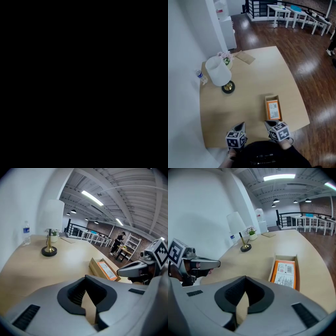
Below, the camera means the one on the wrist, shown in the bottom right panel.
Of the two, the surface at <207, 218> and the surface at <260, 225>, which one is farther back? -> the surface at <260, 225>
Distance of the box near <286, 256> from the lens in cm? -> 23.4 cm
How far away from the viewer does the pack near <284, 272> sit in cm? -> 16.0 cm
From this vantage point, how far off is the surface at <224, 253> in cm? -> 64.3 cm
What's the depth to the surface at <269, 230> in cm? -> 334.6 cm
